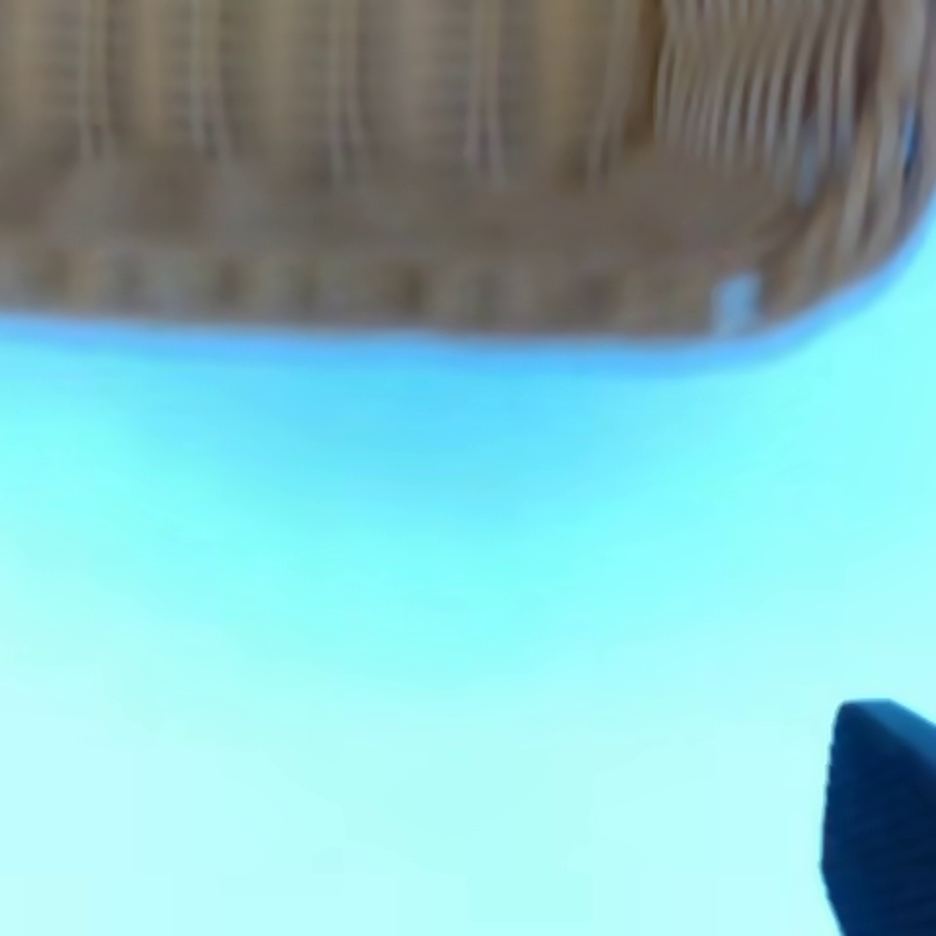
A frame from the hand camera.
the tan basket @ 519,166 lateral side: right
